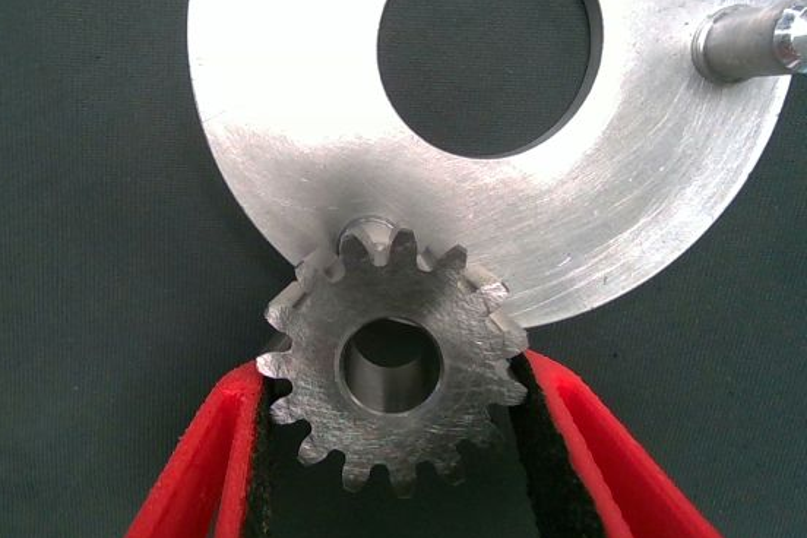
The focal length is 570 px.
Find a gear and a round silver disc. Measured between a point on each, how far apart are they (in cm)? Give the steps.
Gear: pixel (395, 415), depth ≈ 8.6 cm
Round silver disc: pixel (578, 215), depth ≈ 13.1 cm
Offset across the image ≈ 5.7 cm
Depth offset = 13.1 - 8.6 = 4.5 cm
Straight-line distance = √(offset across the image² + depth offset²) = √(5.7² + 4.5²) = 7.3 cm
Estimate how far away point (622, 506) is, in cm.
7.1
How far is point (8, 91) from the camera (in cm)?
13.6
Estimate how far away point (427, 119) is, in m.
0.132
